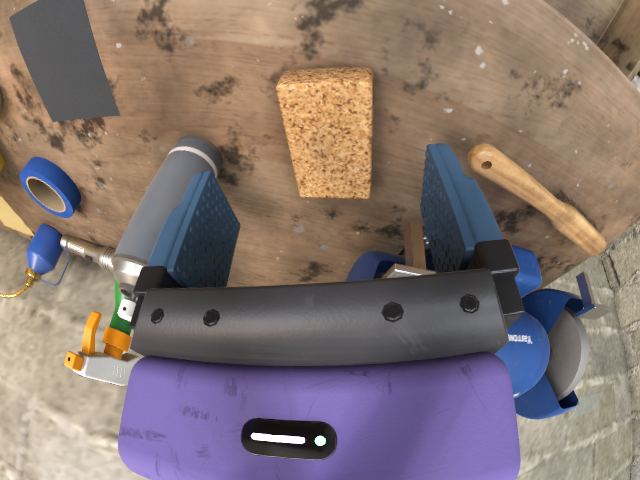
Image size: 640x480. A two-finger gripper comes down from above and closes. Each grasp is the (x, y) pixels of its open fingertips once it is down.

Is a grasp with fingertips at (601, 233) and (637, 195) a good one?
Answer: No

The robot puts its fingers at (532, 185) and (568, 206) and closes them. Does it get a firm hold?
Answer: No

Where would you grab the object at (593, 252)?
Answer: [[528, 213], [576, 178]]

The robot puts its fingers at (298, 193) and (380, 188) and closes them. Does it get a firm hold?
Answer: No

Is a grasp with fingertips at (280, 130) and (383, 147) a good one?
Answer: Yes

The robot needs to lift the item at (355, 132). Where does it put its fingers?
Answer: [[280, 133], [386, 132]]

